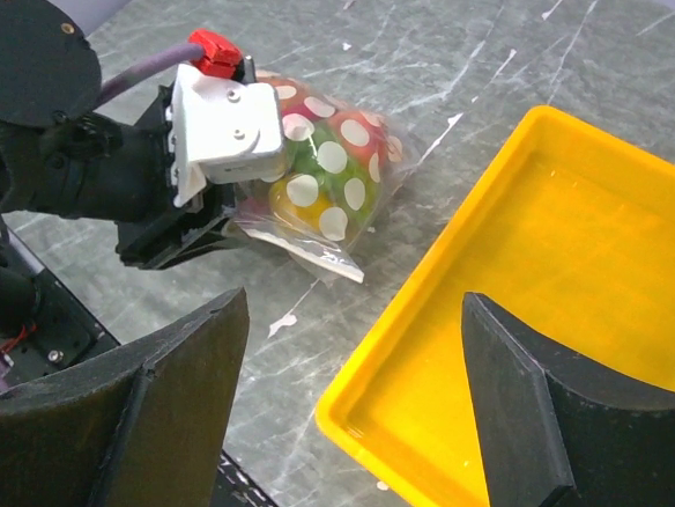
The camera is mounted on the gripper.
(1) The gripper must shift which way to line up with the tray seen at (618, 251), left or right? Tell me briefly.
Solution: Right.
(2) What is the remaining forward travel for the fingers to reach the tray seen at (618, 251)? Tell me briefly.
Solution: That'd be 22.7 centimetres.
